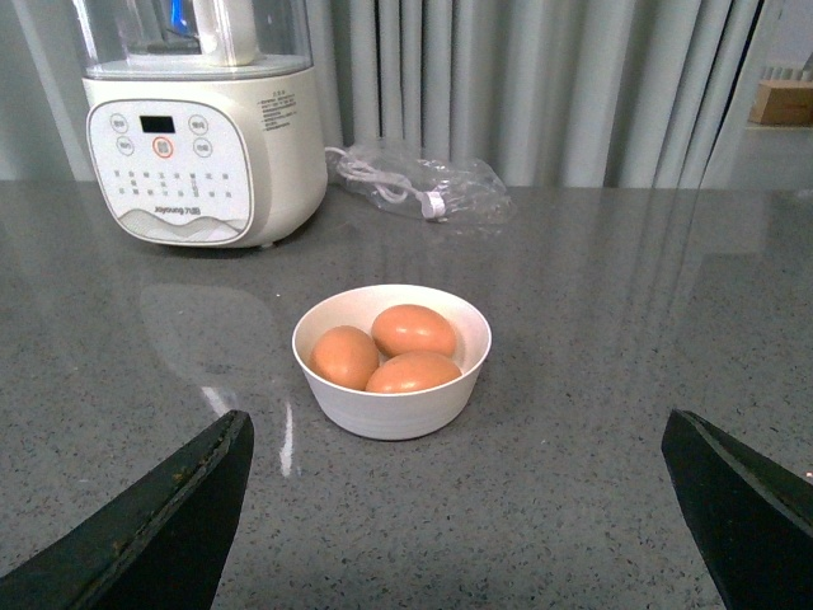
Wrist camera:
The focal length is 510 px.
Which way must you shift to be aligned with the egg seen at (343, 359): left or right?
left
do i go right to grab the bowl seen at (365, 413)? Answer yes or no.
No.
how far ahead of the gripper tips is the bowl along its axis
Report lengths in centimetres. Number only.
13.0
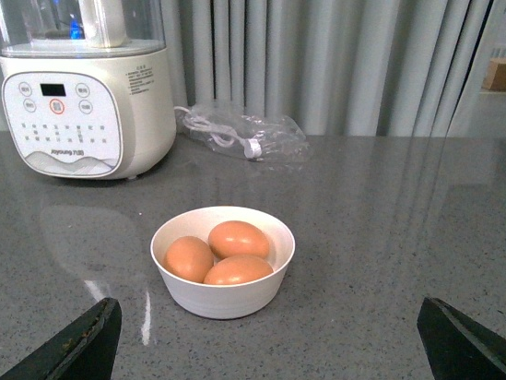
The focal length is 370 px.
Which way must you shift to be aligned with the egg seen at (188, 260): left or right?
left
do i go right to grab the bowl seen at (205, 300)? Answer yes or no.
No.
how far ahead of the gripper tips is the bowl along its axis
Report lengths in centimetres. Number only.
13.2
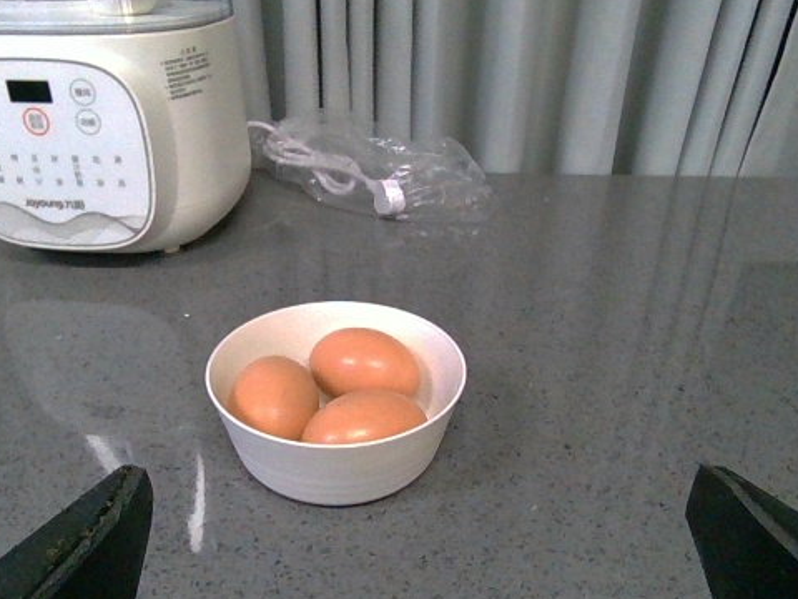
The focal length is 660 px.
Which way must you shift to be aligned with the bowl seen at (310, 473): left or right?
left
how far ahead of the gripper tips is the bowl along its axis
Report lengths in centimetres. Number only.
12.9
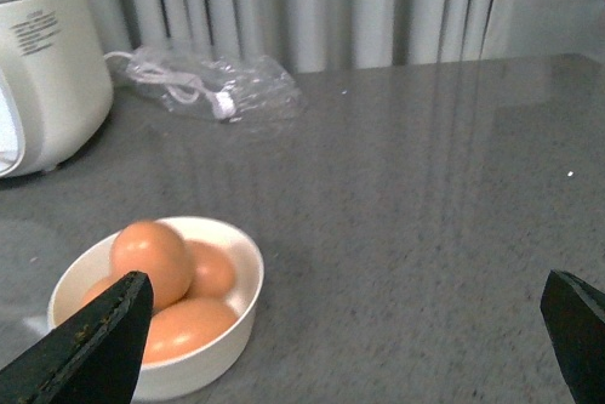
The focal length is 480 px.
Which way must you shift to be aligned with the bowl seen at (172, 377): left or right?
left
how far ahead of the gripper tips is the bowl along its axis
Report lengths in centimetres. Number only.
8.2
